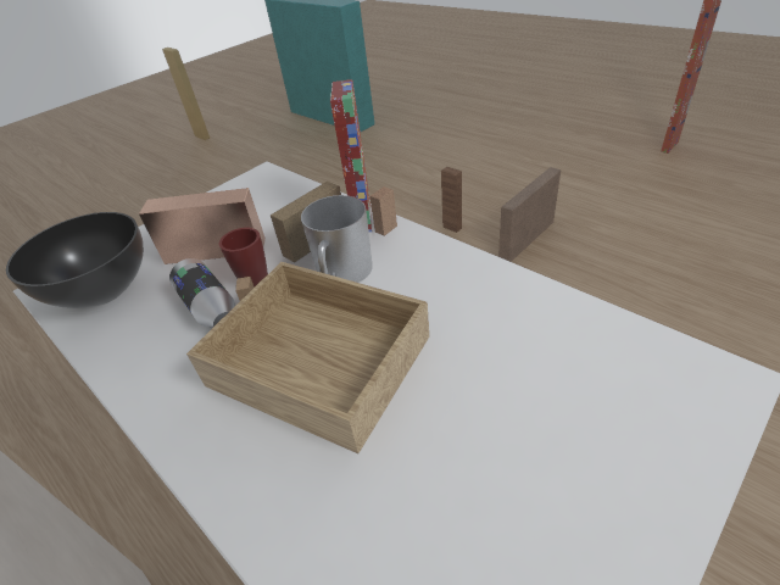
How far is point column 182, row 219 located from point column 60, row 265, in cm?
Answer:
20.4
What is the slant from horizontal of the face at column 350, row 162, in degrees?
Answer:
90
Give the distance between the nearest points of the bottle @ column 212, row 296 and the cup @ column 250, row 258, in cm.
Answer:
2.3
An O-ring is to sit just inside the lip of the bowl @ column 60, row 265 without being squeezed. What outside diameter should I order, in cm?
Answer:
16.7
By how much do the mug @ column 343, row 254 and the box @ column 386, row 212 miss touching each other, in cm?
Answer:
5.1
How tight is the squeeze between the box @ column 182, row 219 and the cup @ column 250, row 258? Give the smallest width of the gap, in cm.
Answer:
3.9
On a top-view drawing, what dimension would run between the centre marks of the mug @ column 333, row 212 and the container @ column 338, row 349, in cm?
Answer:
17.9
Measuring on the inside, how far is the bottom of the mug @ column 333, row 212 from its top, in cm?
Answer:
9.1
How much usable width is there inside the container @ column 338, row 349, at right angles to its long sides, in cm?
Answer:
16.5
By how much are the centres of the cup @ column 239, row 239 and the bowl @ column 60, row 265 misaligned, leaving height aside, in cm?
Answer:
23.7
